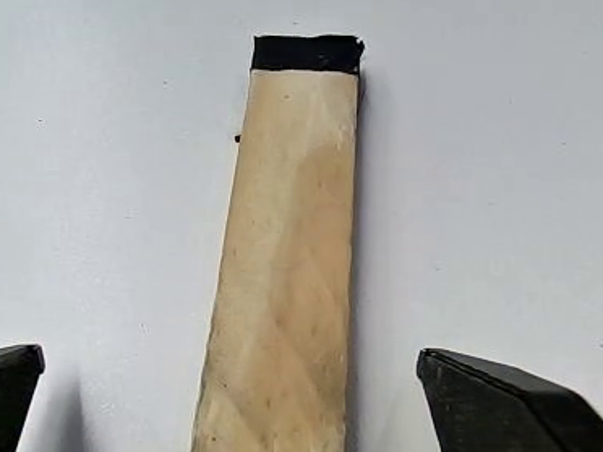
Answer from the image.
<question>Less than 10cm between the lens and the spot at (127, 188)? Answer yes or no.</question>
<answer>no</answer>
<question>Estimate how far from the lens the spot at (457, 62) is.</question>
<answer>16.2cm</answer>
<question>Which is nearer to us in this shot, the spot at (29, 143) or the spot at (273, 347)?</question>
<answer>the spot at (273, 347)</answer>
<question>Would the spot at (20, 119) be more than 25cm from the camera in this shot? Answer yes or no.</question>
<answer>no</answer>
